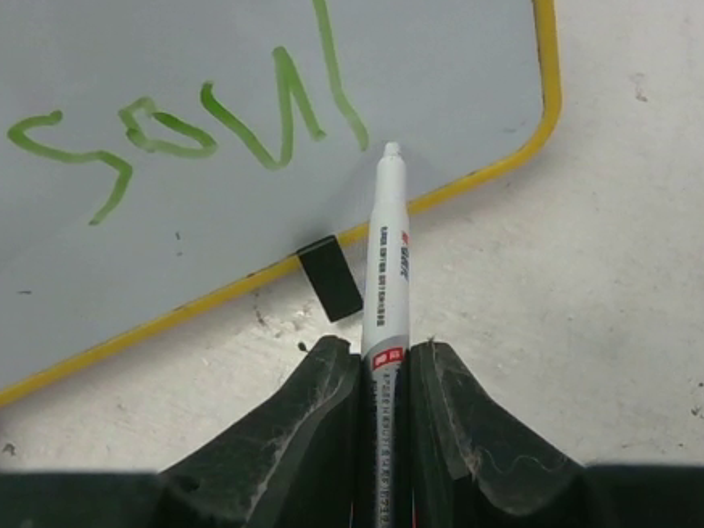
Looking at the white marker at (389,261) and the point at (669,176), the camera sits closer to the white marker at (389,261).
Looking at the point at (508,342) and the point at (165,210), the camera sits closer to the point at (165,210).
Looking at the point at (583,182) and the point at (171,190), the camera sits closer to the point at (171,190).
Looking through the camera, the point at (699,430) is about 21.9 cm away.
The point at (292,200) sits 20.6 cm from the camera.
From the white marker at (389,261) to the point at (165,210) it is 7.1 cm.
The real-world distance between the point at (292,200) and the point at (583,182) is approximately 10.7 cm.
